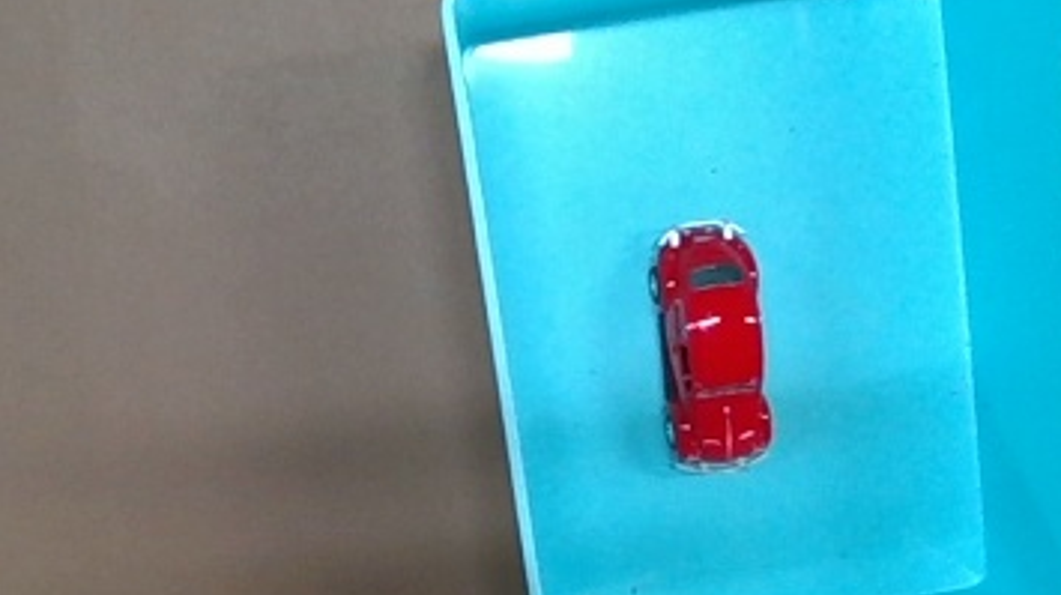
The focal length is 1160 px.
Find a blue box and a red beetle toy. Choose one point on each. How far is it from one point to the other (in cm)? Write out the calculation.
Blue box: pixel (1053, 273), depth ≈ 47.3 cm
Red beetle toy: pixel (709, 351), depth ≈ 51.2 cm
Difference in the image plane ≈ 13.5 cm
Depth difference = 51.2 − 47.3 = 3.9 cm
Total distance = √(difference in the image plane² + depth difference²) = √(13.5² + 3.9²) = 14.1 cm
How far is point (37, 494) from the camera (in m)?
0.560
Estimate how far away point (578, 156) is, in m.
0.533
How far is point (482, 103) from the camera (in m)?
0.529
